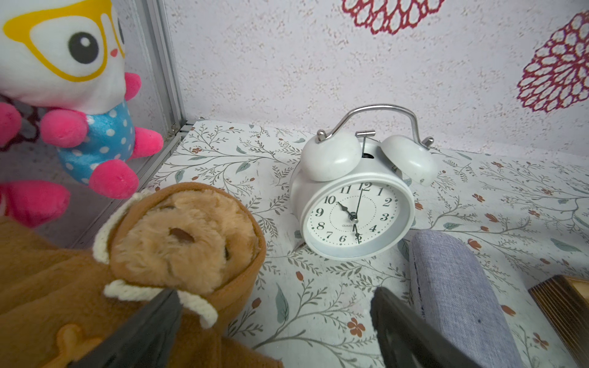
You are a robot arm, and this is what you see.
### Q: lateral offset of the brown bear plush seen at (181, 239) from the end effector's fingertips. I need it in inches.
Roughly 2.4 inches left.

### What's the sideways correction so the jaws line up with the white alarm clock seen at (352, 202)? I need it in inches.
I'd say 2.5 inches right.

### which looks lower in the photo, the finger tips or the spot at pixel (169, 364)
In the photo, the spot at pixel (169, 364) appears lower than the finger tips.

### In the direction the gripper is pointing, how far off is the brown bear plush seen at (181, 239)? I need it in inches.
1.5 inches from the fingertips.

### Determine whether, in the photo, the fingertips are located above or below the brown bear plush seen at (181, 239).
The fingertips appear below the brown bear plush seen at (181, 239) in the photo.

